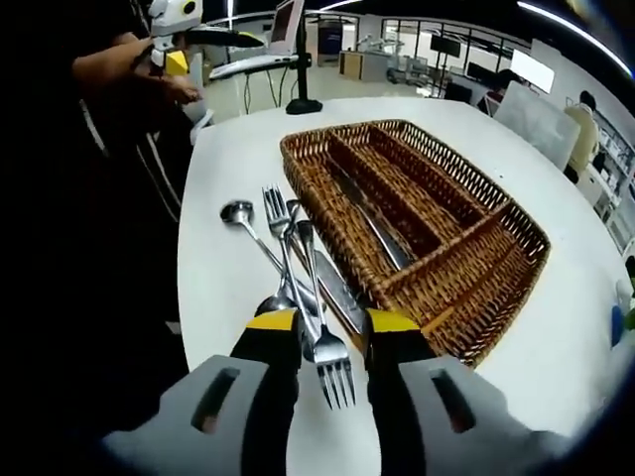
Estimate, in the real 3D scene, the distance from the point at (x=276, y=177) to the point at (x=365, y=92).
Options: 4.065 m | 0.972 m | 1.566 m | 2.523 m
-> 4.065 m
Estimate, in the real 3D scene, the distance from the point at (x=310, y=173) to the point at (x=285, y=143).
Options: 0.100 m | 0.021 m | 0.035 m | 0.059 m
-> 0.059 m
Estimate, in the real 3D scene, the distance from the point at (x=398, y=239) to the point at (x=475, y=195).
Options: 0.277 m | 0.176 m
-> 0.176 m
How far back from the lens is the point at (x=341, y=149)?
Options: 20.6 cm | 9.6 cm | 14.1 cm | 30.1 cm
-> 30.1 cm
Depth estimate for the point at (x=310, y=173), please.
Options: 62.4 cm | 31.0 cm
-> 31.0 cm
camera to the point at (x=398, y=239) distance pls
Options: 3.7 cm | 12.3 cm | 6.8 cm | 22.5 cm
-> 22.5 cm
